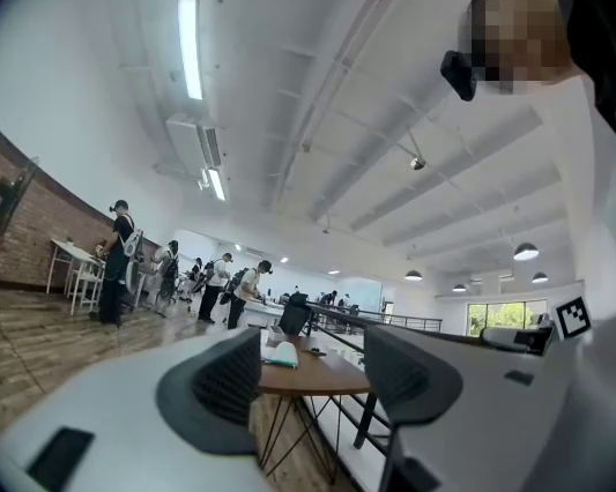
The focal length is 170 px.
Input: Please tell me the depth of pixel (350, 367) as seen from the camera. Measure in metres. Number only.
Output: 0.878
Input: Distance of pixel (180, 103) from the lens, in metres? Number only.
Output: 1.796
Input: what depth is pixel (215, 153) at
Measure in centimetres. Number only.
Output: 231.0
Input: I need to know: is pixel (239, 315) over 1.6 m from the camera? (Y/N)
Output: Y.
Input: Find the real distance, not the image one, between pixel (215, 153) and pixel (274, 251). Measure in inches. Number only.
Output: 126.1
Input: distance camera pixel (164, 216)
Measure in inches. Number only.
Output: 144.2
